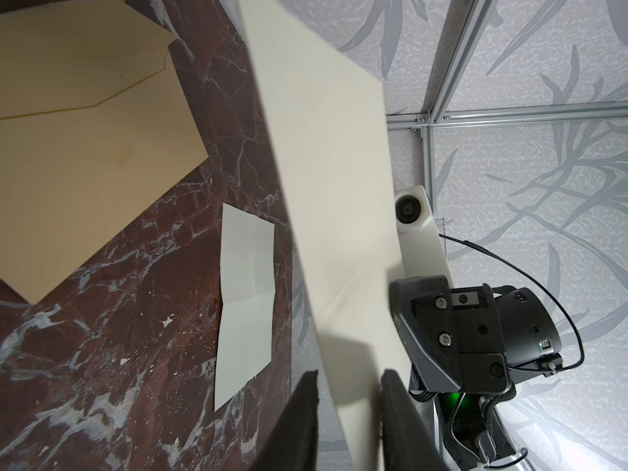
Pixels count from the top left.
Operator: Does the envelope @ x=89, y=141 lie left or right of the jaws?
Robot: Pretty sure it's left.
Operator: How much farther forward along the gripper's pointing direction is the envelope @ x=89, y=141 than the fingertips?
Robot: 14.3 cm ahead.
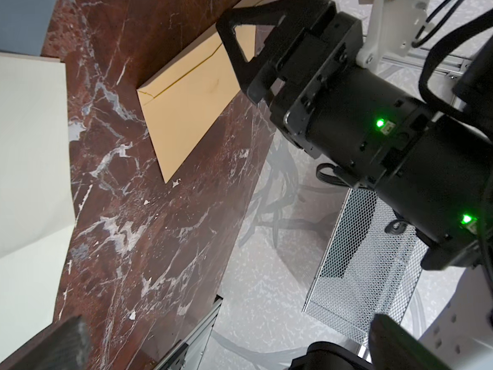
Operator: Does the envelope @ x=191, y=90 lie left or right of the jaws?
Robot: Pretty sure it's left.
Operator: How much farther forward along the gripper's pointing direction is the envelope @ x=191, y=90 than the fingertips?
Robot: 22.8 cm ahead.
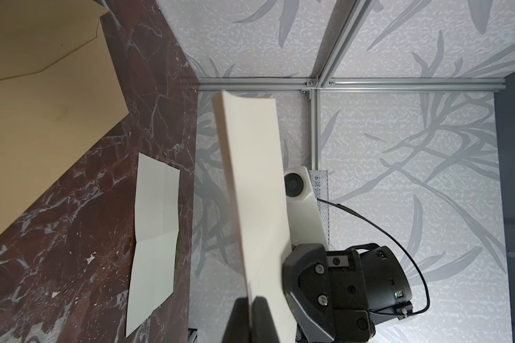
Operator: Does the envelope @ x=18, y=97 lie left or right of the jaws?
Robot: Pretty sure it's left.
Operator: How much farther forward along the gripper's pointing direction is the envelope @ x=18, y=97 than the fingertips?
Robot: 13.3 cm ahead.
